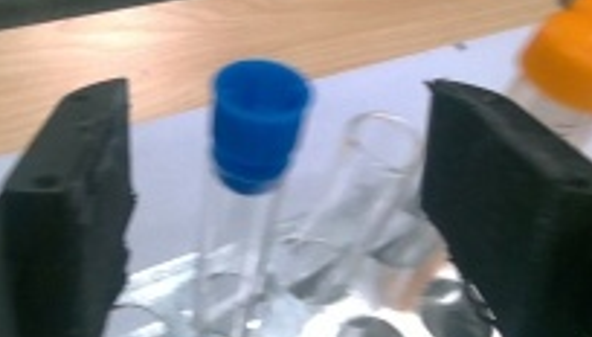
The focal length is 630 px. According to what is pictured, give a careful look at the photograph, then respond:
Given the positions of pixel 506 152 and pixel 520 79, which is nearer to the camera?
pixel 506 152

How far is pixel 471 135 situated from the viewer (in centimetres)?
9.7

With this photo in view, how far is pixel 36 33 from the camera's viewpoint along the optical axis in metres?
0.315

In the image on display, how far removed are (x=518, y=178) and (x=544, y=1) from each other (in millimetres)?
393

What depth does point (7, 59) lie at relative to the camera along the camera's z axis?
11.78 inches

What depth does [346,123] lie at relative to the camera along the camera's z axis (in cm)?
29.0

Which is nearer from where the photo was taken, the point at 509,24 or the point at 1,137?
the point at 1,137

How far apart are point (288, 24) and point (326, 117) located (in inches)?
3.83

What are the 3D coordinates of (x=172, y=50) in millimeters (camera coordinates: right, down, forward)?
(-66, -63, 328)

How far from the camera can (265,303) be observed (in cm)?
20.2

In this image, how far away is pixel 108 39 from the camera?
32.4 centimetres

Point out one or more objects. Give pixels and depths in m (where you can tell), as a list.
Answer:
- ribbed blue cap [259,120]
- orange-capped tube [590,53]: 0.129 m

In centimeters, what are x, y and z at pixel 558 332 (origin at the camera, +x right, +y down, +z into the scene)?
(3.3, 2.0, 8.6)

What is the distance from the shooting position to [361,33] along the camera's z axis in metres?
0.372

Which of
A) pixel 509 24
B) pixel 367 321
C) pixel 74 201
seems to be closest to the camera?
pixel 74 201

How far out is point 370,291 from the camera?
20.6 centimetres

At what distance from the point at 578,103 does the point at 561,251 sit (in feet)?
0.199

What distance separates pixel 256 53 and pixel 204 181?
11.5cm
